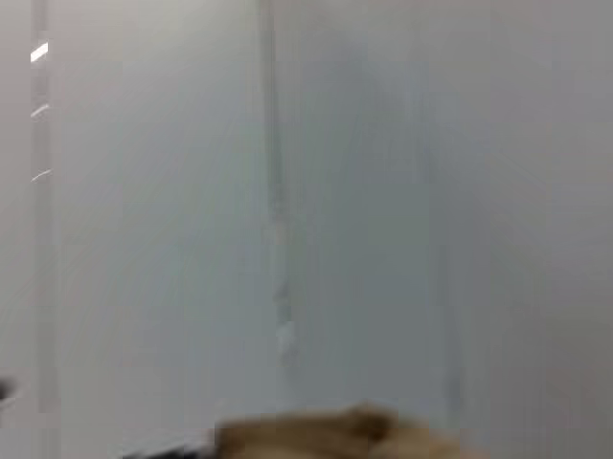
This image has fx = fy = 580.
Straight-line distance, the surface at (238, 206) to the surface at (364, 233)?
0.146 m
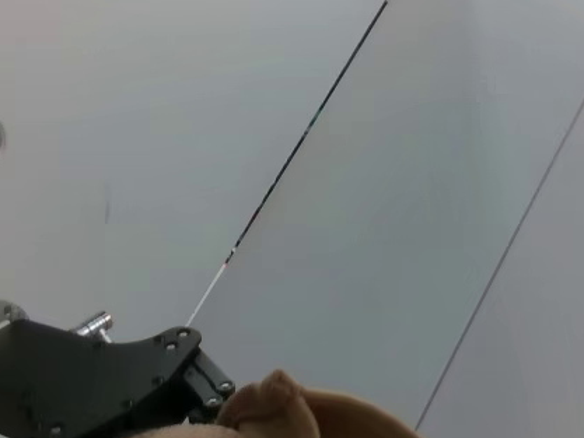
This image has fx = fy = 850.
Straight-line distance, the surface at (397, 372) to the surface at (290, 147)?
0.400 m
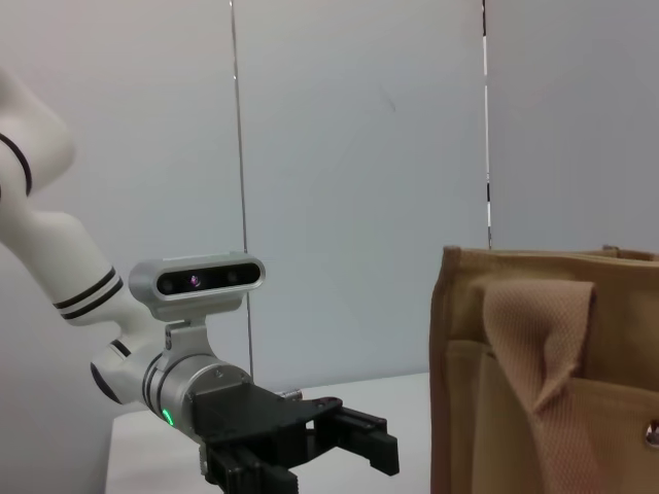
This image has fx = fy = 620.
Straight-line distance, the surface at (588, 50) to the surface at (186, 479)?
0.683 m
